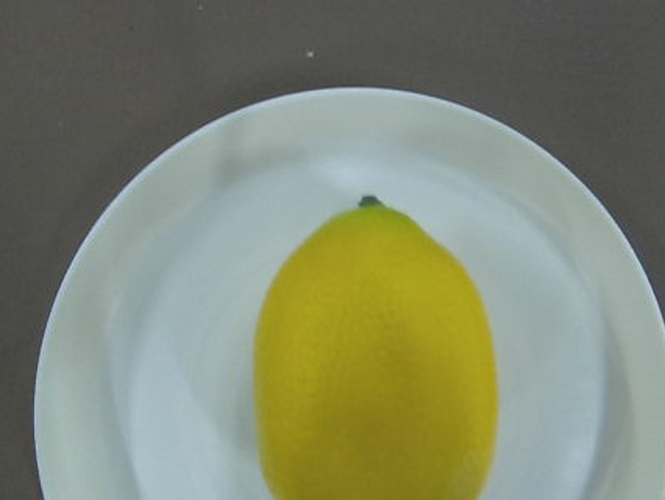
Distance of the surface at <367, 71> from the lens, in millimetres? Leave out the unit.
231
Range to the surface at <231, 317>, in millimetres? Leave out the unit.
222
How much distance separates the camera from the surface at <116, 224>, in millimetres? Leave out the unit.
218
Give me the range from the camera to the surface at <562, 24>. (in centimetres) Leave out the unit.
23
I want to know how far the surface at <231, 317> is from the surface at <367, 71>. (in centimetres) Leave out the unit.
9
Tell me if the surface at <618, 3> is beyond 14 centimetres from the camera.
Yes.
